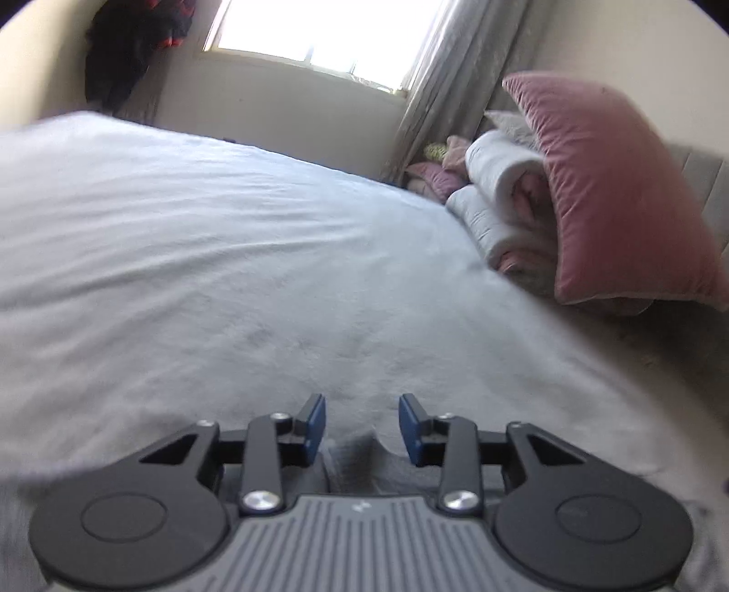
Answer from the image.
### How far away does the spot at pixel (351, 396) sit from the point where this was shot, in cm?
20.8

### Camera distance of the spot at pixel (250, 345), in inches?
8.4

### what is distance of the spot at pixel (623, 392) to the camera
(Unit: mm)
352

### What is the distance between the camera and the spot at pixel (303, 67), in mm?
1659

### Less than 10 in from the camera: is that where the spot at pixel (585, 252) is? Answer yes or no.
no

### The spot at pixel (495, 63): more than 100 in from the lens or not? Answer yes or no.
no

